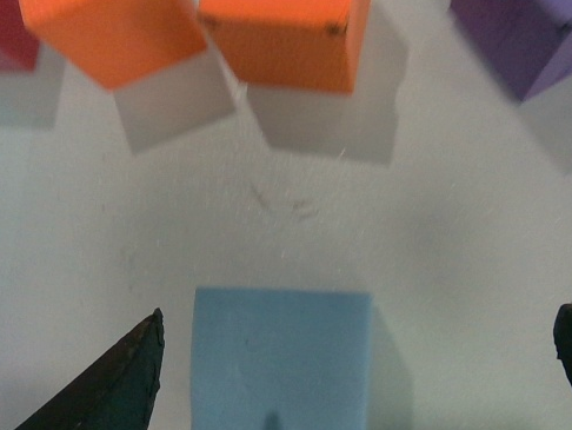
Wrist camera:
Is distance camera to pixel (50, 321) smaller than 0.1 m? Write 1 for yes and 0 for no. 0
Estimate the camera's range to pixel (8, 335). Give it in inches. approximately 9.6 in
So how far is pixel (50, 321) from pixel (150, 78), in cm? approximately 13.7 cm
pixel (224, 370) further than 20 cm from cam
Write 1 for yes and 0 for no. 0
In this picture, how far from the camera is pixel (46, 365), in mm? approximately 236 mm
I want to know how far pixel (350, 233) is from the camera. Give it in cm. approximately 22.0 cm
